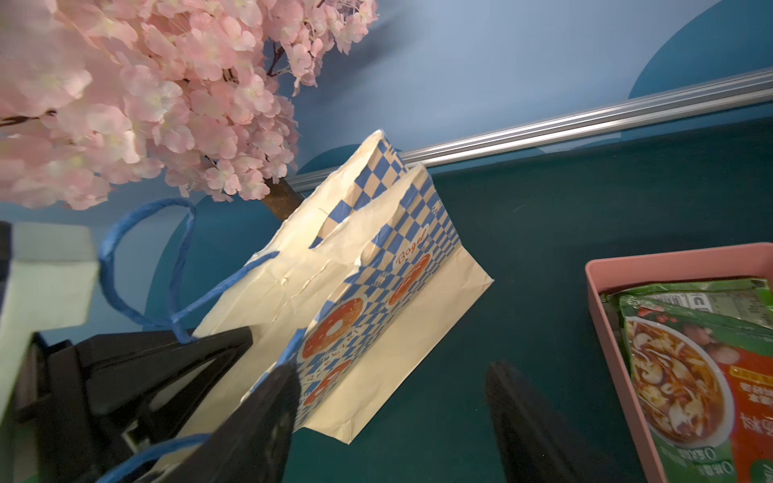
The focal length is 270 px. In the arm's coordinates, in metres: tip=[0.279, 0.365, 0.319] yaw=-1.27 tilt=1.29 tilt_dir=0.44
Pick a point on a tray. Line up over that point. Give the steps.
Tray: at (596, 287)
Spot straight below the gripper: below the image
Gap right in the image ≈ 0.156 m
Gap up in the image ≈ 0.161 m
Image right, in the arm's axes = (cos(yaw), sin(yaw)) = (cos(-1.27), sin(-1.27)) = (0.296, -0.955)
Image up, in the arm's axes = (-sin(yaw), cos(yaw)) = (0.955, 0.296)
Move = gap right × image right + gap up × image up = 0.156 × (0.296, -0.955) + 0.161 × (0.955, 0.296) = (0.200, -0.101) m
Target = tip + move = (0.279, 0.365) + (0.200, -0.101) = (0.479, 0.264) m
Length of the move = √(0.200² + (-0.101)²) = 0.224 m
Lined up before the move (within 0.02 m)? 0.224 ≥ 0.02, so no
